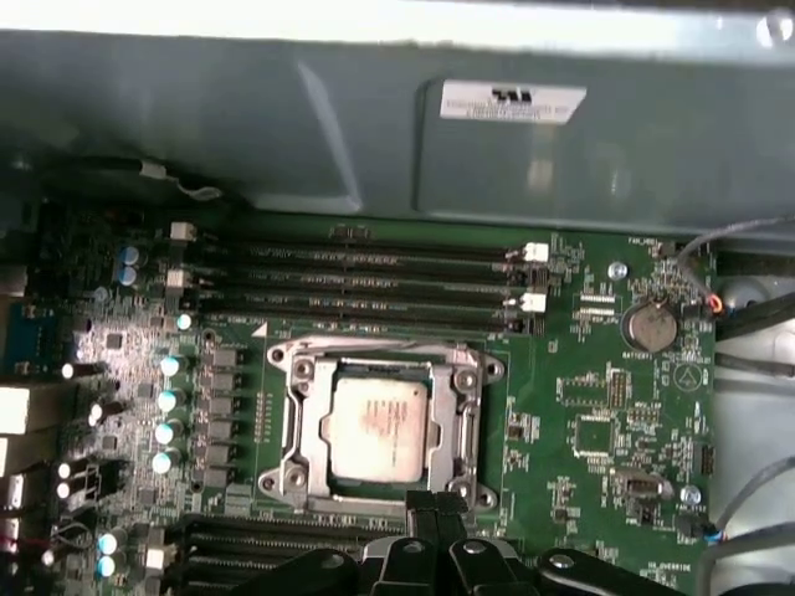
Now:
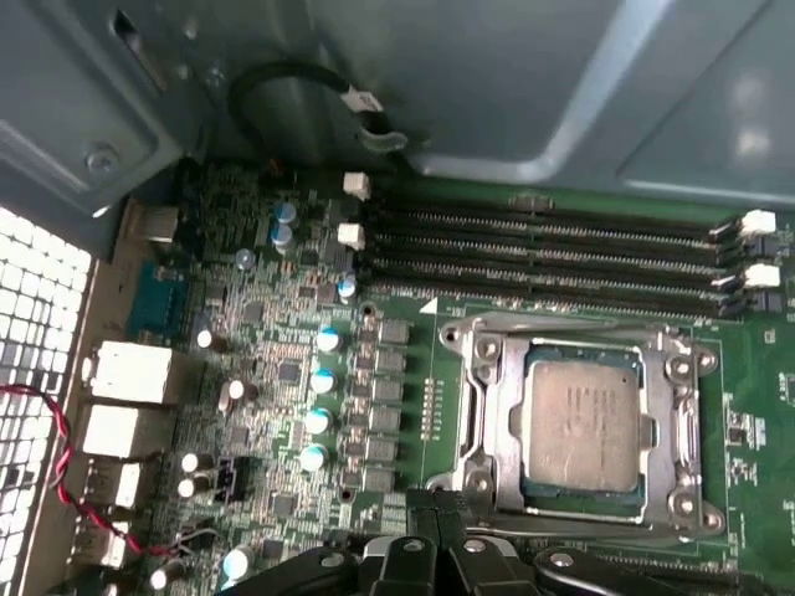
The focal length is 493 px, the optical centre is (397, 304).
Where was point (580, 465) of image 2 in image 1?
[376, 462]
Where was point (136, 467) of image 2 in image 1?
[19, 477]
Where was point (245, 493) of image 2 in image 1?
[117, 488]
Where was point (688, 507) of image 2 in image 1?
[464, 491]
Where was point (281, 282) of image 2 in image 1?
[135, 313]
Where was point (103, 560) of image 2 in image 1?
[4, 547]
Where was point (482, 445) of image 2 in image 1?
[299, 447]
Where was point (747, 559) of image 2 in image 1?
[513, 527]
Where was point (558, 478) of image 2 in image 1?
[358, 473]
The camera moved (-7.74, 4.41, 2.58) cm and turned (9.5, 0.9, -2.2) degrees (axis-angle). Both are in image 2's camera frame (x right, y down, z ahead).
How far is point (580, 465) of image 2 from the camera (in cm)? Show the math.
Match in image 1: (376, 462)
Lens distortion: small
Without the rotation = (376, 462) rotated by (-9.5, -0.9, 2.2) degrees = (358, 557)
Disparity in x = 358 - 580 = -222 px
Pixels from centre = 358 - 397 = -39 px
Depth = (focal length · move right - pixels from centre · move ahead) / disparity = (493 · (-7.74) - (-39) · 2.58) / (-222) = (-3815.82 - (-100.62)) / (-222) = -3715.2 / (-222) = 16.7 cm
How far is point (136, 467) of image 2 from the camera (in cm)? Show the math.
Match in image 1: (19, 477)
Lens distortion: small
Without the rotation = (19, 477) rotated by (-9.5, -0.9, 2.2) degrees = (-31, 562)
Disparity in x = -31 - 136 = -167 px
Pixels from centre = -31 - 397 = -428 px
Depth = (focal length · move right - pixels from centre · move ahead) / disparity = (493 · (-7.74) - (-428) · 2.58) / (-167) = (-3815.82 - (-1104.24)) / (-167) = -2711.58 / (-167) = 16.2 cm
